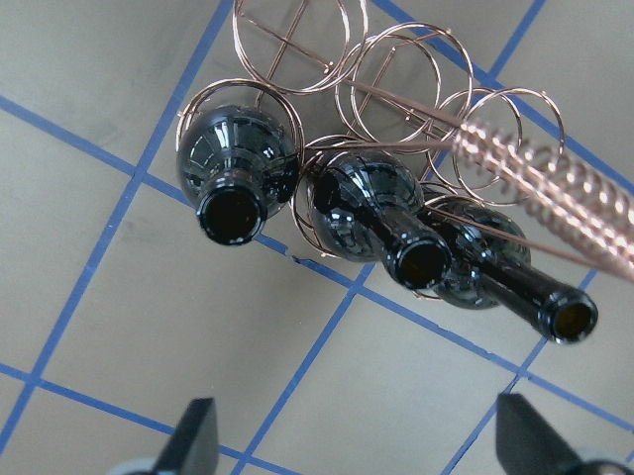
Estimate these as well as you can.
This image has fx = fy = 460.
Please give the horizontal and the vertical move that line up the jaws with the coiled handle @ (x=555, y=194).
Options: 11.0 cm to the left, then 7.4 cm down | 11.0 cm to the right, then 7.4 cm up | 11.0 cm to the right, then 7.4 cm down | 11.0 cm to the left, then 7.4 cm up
11.0 cm to the right, then 7.4 cm up
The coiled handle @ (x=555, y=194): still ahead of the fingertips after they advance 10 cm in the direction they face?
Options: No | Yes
No
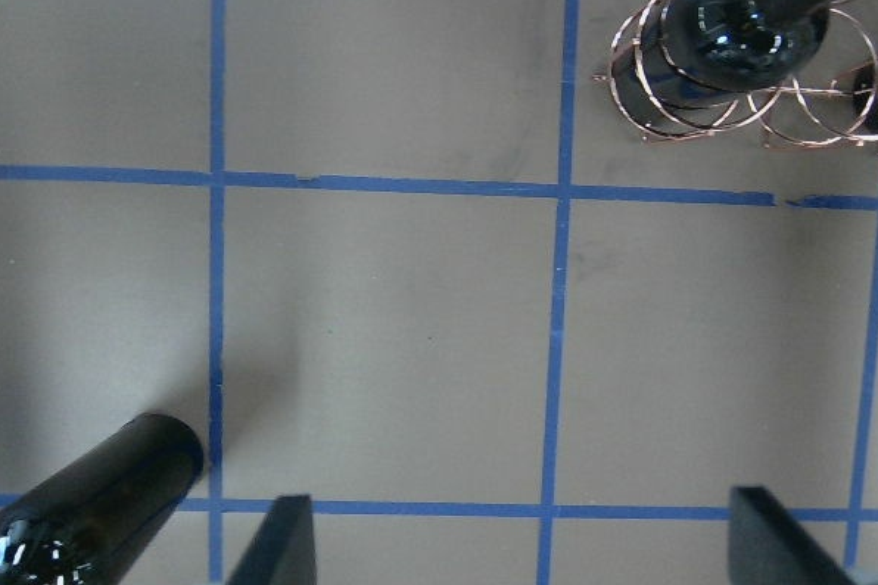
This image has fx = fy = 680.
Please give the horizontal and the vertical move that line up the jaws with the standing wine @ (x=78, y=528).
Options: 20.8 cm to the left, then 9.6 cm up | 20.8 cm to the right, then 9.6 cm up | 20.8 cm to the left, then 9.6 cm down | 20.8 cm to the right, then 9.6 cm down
20.8 cm to the left, then 9.6 cm down
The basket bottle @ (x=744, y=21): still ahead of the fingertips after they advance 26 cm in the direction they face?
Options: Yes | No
No
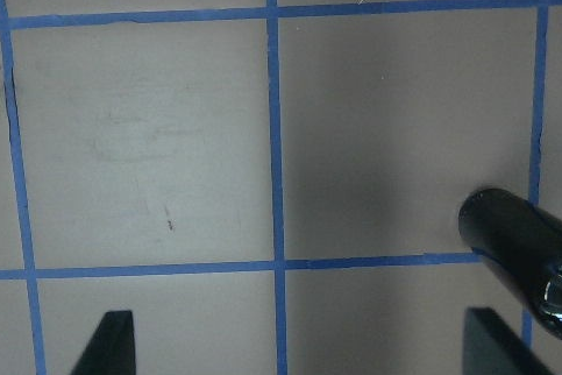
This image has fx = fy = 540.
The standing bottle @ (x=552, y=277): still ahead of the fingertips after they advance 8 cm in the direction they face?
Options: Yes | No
Yes
